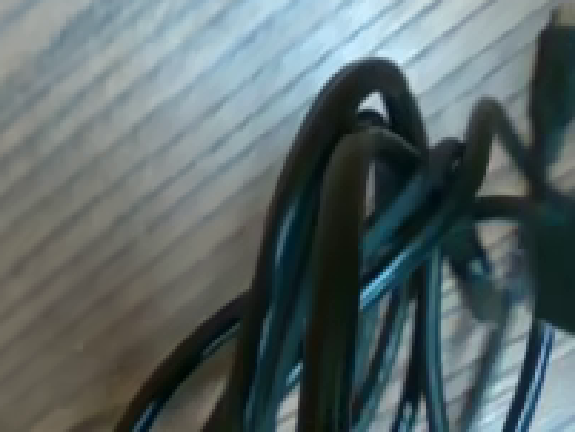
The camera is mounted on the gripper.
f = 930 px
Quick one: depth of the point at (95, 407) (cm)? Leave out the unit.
23.1

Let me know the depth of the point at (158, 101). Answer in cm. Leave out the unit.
22.8

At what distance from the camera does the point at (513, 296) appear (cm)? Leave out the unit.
23.7

